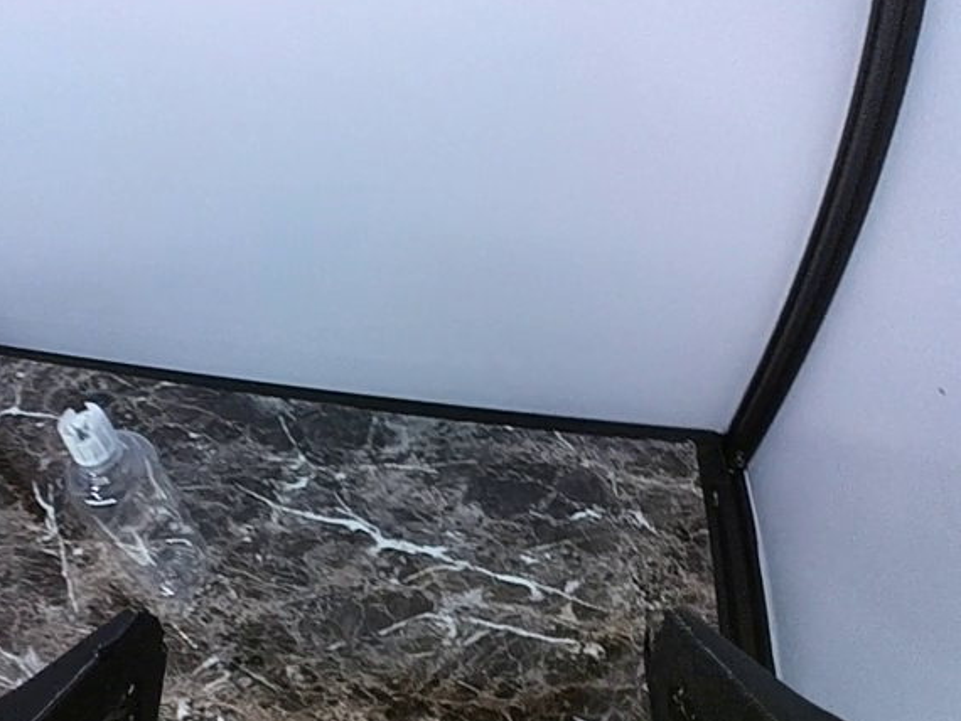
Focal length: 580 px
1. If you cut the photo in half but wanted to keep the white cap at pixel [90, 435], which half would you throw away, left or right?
right
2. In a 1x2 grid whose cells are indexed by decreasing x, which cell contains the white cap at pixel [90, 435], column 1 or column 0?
column 1
